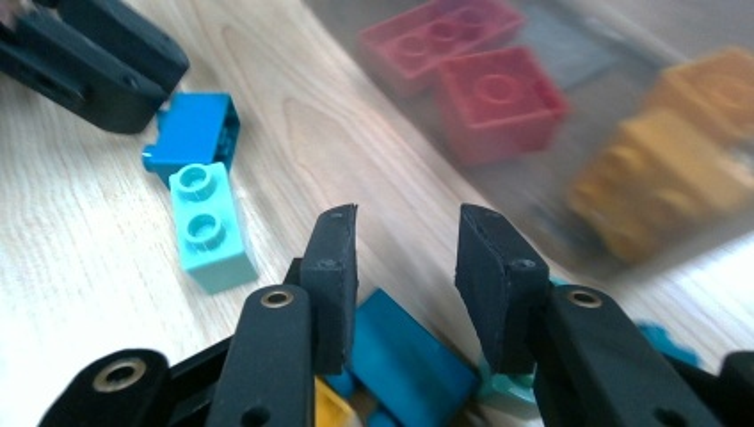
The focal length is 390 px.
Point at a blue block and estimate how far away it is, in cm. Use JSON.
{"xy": [200, 125], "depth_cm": 12.6}
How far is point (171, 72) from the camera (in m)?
0.14
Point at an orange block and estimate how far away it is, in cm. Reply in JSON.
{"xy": [660, 184], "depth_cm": 9.7}
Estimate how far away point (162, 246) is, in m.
0.12
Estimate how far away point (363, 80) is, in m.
0.16
